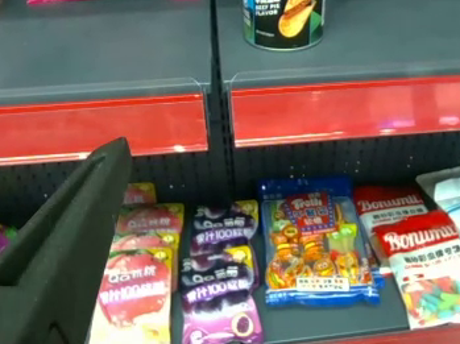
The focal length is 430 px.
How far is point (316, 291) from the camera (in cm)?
60.3
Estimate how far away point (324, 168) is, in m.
0.764
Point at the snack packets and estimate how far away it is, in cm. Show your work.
Location: (307, 247)
Endpoints: (265, 245), (361, 240)
Span in the image = √((361 - 265)² + (245 - 240)²) = 96 px
True span ≈ 15.1 cm
Depth = focal length · true span / span in the image = 430 · 15.1 / 96 = 67.6 cm
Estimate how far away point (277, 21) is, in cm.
31.5
